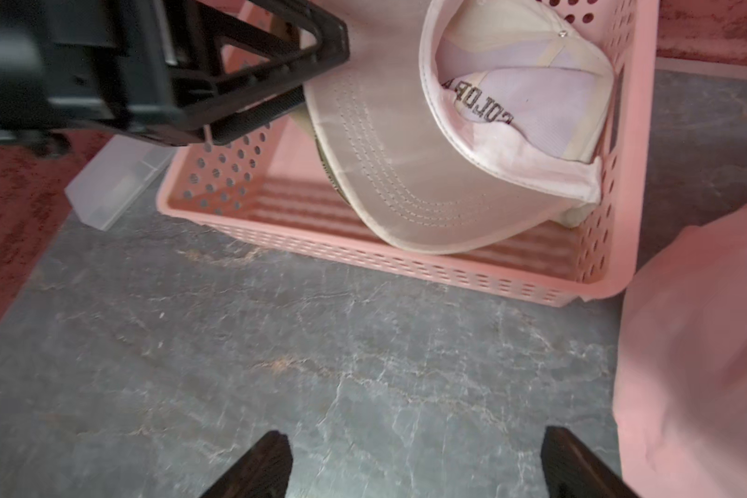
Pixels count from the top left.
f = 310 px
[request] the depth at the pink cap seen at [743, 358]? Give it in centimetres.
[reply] 13.4
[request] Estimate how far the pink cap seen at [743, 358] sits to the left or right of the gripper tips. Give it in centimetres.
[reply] right 14.1
